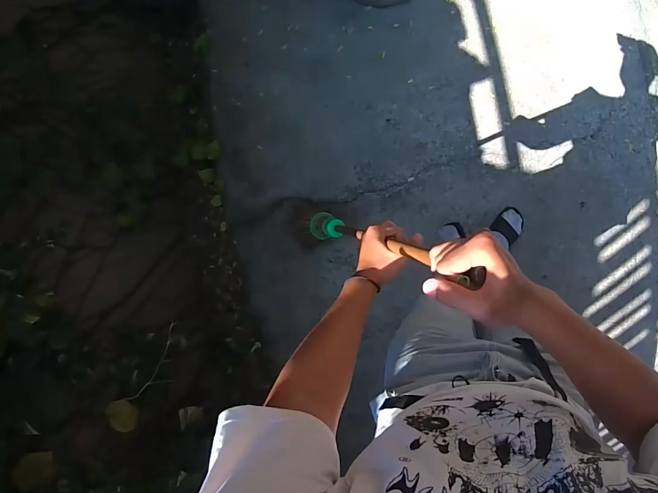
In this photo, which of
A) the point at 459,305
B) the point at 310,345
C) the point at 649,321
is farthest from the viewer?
the point at 649,321

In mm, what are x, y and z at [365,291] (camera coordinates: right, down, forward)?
(55, 69, 564)

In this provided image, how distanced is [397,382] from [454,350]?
0.380 feet

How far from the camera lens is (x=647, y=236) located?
108.4cm

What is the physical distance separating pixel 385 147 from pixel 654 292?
1306 mm

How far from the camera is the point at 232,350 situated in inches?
71.83

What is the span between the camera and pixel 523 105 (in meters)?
1.161

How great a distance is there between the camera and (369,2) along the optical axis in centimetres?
122.3

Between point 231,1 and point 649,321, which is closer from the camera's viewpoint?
point 649,321

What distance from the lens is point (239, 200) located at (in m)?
1.623

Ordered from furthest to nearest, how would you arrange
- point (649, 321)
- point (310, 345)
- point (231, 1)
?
point (231, 1) → point (649, 321) → point (310, 345)

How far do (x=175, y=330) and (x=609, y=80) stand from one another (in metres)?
1.940

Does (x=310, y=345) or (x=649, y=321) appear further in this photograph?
(x=649, y=321)

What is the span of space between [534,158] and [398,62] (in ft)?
2.103

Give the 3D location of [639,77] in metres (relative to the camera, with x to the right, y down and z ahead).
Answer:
(1.206, -0.699, 0.973)

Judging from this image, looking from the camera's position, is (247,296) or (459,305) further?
(247,296)

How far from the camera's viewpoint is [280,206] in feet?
5.007

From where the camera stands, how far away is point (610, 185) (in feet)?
3.610

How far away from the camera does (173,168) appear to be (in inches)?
63.71

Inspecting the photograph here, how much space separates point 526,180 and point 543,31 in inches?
23.78

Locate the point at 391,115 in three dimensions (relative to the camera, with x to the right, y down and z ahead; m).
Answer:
(0.222, -0.495, 1.321)

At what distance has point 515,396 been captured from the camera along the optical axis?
34.4cm

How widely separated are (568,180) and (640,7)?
1025mm
